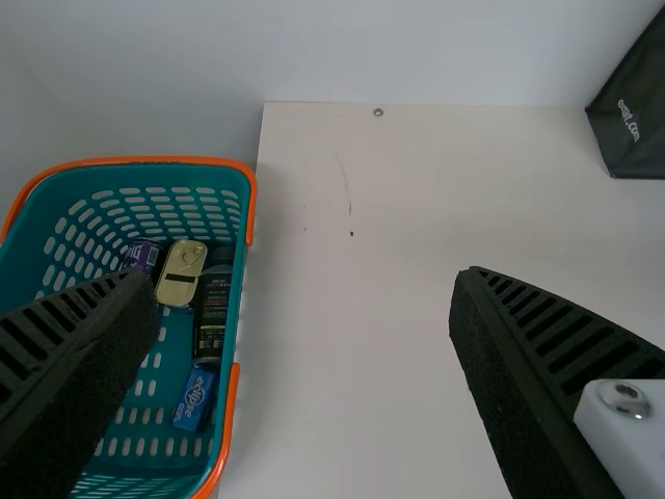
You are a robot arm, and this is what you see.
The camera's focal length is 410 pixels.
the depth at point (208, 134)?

67.4 centimeters

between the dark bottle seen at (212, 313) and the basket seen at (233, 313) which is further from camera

the dark bottle

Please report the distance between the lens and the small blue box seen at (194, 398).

52.5 centimeters

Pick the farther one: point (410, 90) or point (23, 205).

point (410, 90)

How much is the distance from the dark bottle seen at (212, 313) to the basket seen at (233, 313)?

15.5 centimeters

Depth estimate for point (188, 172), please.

51.1 centimeters

